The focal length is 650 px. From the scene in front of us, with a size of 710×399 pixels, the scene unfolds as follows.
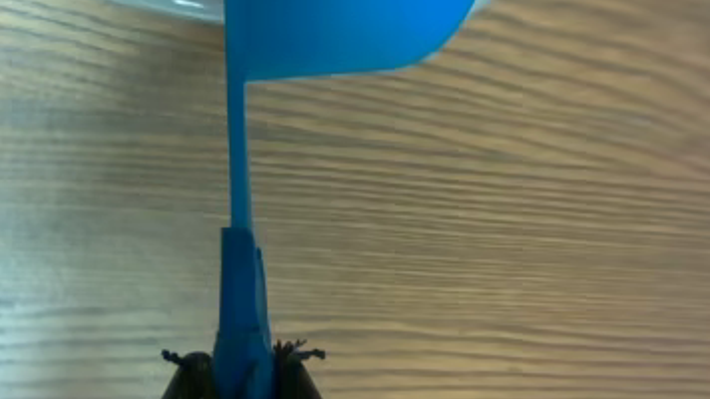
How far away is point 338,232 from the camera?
30.4 centimetres

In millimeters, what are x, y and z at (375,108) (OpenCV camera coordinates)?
(8, -40, 286)

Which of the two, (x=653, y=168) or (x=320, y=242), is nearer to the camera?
(x=320, y=242)

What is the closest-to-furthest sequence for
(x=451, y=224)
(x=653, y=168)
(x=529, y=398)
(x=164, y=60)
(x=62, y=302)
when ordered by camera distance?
(x=164, y=60), (x=62, y=302), (x=451, y=224), (x=653, y=168), (x=529, y=398)

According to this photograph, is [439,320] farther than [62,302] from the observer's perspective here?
Yes

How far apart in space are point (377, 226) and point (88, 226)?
0.430 ft

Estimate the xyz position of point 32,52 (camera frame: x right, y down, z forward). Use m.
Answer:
(-0.124, -0.056, 0.231)

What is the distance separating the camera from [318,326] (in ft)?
1.052

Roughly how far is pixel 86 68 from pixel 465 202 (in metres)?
0.183

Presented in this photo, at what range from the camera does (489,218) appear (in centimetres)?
32.7

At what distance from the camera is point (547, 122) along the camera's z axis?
0.316 m

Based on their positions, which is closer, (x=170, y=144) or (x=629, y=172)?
(x=170, y=144)

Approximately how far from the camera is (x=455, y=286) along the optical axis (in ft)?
1.103

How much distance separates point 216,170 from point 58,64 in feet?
0.256

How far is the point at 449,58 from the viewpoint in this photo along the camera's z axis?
0.943 ft

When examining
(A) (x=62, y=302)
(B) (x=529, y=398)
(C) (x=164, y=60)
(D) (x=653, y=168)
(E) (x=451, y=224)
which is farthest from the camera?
(B) (x=529, y=398)

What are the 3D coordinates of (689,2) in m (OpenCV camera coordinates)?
(0.152, -0.091, 0.314)

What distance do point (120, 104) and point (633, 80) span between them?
0.236 m

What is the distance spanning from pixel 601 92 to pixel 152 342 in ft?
0.787

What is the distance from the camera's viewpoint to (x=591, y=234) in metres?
0.349

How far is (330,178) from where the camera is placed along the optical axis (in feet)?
0.958

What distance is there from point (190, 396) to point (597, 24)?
0.921 feet

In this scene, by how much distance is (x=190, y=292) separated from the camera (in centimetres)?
29.3
